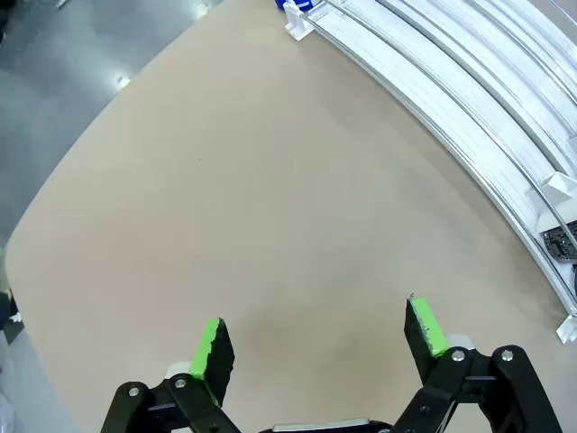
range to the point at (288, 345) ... 244 mm
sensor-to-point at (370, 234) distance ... 241 mm
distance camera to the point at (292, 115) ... 264 mm
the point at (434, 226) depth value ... 232 mm
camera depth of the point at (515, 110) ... 218 mm
